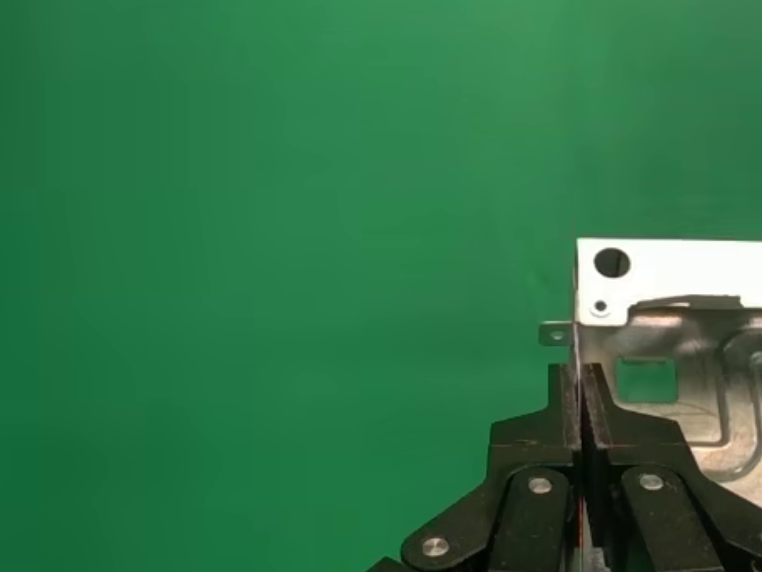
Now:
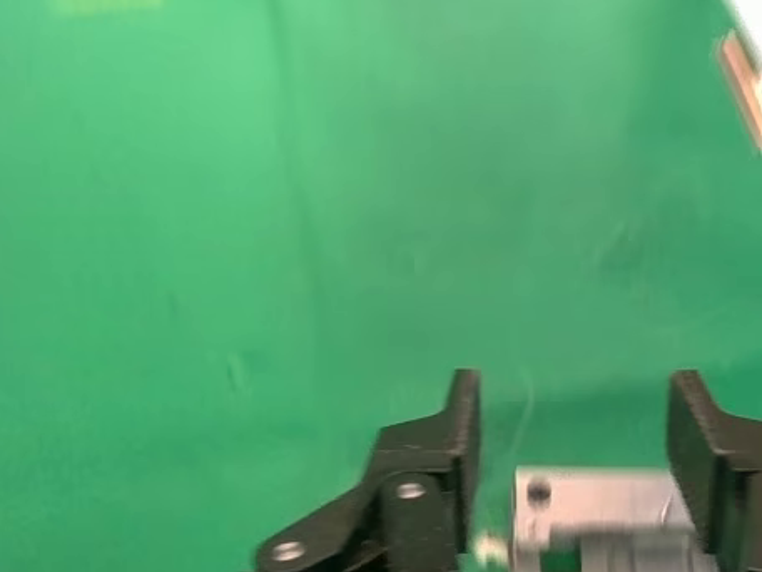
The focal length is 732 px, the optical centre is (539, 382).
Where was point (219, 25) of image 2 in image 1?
out of view
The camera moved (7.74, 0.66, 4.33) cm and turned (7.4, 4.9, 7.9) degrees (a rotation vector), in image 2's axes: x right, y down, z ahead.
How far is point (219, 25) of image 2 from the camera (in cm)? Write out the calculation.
Same point in image 1: out of view, so can't triangulate
Estimated depth ≈ 33.0 cm
